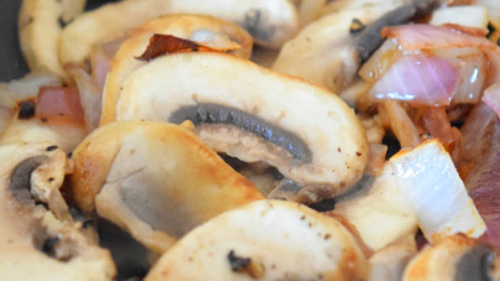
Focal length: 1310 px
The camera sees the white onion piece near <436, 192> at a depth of 23 cm.
